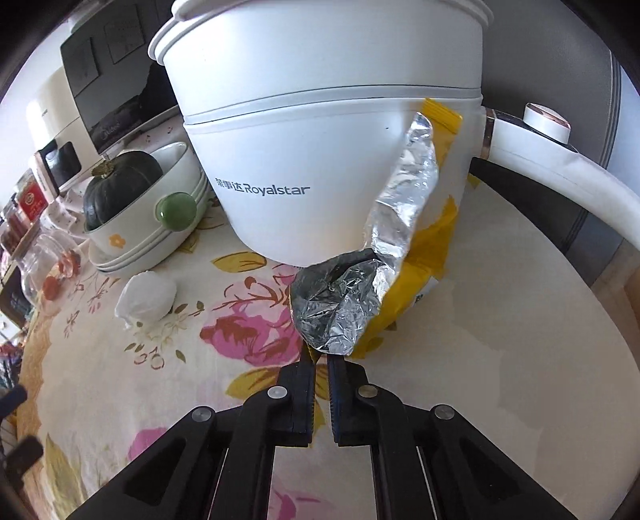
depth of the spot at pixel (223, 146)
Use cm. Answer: 10.0 centimeters from the camera.
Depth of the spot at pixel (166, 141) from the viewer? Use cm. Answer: Roughly 26.5 centimeters from the viewpoint.
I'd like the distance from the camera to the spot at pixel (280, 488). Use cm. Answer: Approximately 9.1 centimeters.
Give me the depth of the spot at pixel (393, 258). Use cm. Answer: Its depth is about 8.5 centimeters.
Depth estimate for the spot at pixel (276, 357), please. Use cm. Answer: The camera is 14.0 centimeters from the spot at pixel (276, 357).
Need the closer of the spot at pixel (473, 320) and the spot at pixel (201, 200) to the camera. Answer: The spot at pixel (473, 320) is nearer.
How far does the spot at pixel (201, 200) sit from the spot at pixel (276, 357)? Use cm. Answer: About 17.3 centimeters apart.
